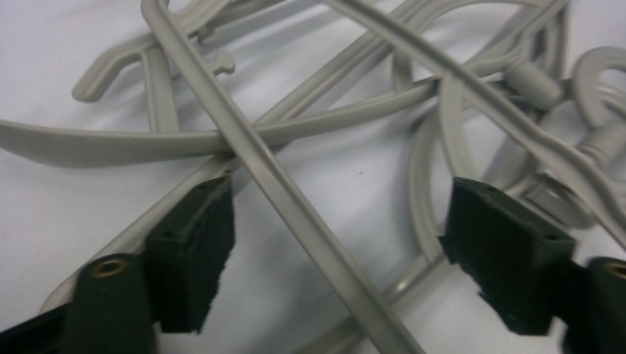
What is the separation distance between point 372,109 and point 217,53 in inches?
3.33

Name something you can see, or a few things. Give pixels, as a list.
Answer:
- hanger bar [296,199]

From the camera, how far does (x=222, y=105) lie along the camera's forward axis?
0.334 ft

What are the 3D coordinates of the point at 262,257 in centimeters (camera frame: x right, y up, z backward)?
(-2.0, -3.2, -12.7)

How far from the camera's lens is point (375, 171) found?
0.149 m

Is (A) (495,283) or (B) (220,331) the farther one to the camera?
(B) (220,331)

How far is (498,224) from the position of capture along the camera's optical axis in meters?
0.074

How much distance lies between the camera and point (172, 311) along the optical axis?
66mm

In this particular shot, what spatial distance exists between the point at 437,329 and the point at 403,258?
28 millimetres

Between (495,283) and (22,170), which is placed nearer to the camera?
(495,283)

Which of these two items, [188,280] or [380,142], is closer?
[188,280]

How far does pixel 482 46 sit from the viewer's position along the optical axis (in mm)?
200

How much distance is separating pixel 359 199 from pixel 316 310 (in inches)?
1.95

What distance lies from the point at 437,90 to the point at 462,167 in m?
0.058

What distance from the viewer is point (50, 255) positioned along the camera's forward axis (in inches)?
4.78

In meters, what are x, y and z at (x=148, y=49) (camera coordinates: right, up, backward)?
(-0.077, 0.060, -0.149)

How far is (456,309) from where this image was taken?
0.398 ft

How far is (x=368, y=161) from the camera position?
0.497 ft
